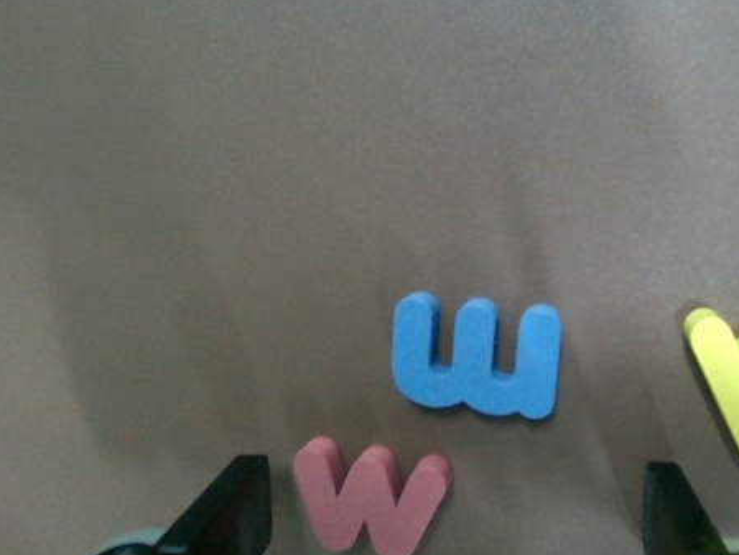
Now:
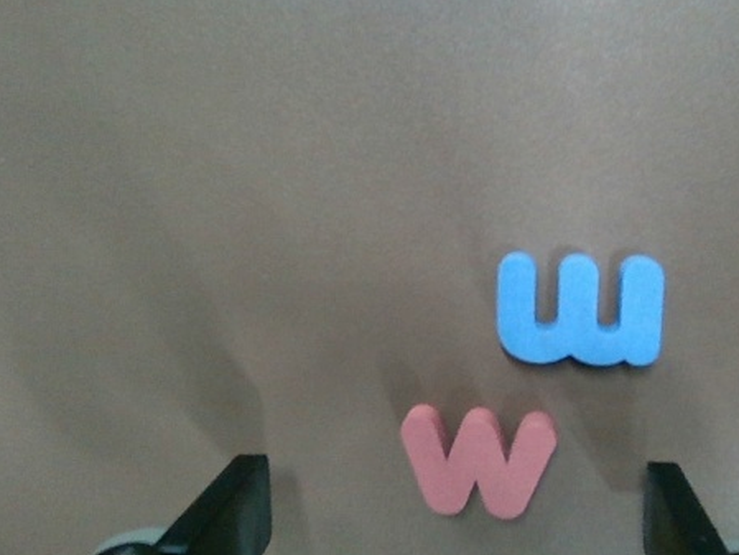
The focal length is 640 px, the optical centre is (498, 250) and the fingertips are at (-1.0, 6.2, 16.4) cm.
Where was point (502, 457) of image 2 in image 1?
[392, 500]
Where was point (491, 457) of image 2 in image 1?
[381, 498]
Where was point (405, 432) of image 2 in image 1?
[298, 465]
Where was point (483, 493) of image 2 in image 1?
[371, 533]
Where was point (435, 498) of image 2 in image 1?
[324, 534]
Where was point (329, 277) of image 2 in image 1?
[240, 303]
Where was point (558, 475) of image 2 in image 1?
[450, 521]
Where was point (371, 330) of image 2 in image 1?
[276, 358]
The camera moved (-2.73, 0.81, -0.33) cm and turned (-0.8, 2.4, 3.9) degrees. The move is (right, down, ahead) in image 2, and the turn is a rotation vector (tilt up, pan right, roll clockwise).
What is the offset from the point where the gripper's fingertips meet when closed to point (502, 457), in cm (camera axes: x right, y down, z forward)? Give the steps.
Match in image 1: (392, 500)
Lens distortion: small
Without the rotation = (392, 500) rotated by (0.8, -2.4, -3.9) degrees = (382, 499)
Disparity in x = 382 - 502 = -120 px
Pixels from centre = 382 - 498 = -116 px
Depth = (focal length · move right - pixels from centre · move ahead) / disparity = (640 · (-2.73) - (-116) · (-0.33)) / (-120) = (-1747.2 - 38.28) / (-120) = -1785.48 / (-120) = 14.9 cm
Right of the camera = (x - centre x) · depth / focal length = (502 - 498) · 14.9 / 640 = 0.1 cm
Down from the camera = (y - centre y) · depth / focal length = (457 - 250) · 14.9 / 640 = 4.8 cm
Offset = (right, down, depth) - fingertips = (0.1, 4.8, 14.9) - (-1.0, 6.2, 16.4) = (1.1, -1.4, -1.5) cm
Between the fingers? maybe
